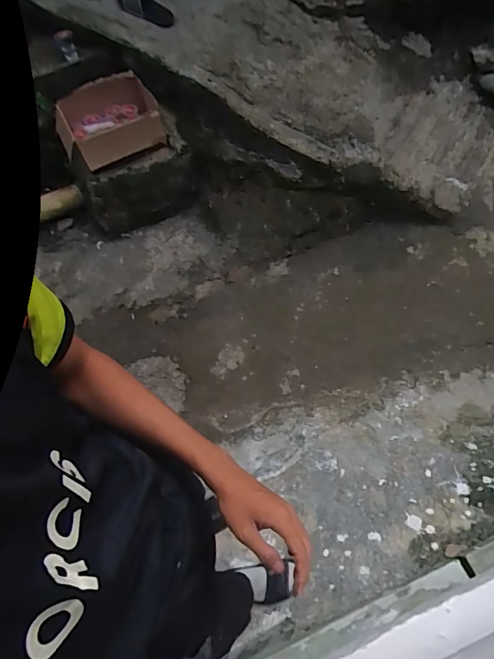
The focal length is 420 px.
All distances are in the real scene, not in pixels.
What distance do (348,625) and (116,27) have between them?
1.918 metres

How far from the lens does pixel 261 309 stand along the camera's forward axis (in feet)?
5.781

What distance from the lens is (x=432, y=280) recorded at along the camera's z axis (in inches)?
70.55

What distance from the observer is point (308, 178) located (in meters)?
1.718

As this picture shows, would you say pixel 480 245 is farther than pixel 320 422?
Yes

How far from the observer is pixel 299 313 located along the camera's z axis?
1765 mm

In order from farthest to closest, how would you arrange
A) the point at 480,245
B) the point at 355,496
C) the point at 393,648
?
the point at 480,245 > the point at 355,496 > the point at 393,648

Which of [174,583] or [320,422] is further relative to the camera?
[320,422]

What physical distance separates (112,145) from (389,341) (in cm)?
129.3

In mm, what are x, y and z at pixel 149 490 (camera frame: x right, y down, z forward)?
(-106, 175, 457)

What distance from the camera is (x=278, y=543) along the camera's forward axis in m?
1.361

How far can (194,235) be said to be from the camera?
1.855 metres

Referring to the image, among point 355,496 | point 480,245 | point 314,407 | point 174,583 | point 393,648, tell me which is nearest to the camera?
point 174,583

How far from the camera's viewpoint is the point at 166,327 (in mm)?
1743

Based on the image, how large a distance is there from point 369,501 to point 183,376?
80.7 cm

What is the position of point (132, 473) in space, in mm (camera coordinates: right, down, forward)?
(-122, 154, 452)

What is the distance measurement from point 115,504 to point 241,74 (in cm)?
165.4

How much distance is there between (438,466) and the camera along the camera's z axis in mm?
1457

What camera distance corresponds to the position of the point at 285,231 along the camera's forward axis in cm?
182.7

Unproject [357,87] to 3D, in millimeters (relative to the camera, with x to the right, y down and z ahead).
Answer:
(430, -945, 1658)

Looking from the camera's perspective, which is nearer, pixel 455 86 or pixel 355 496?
pixel 355 496

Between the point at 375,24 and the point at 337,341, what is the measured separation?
1252 millimetres

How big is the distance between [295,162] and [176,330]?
2.704 ft
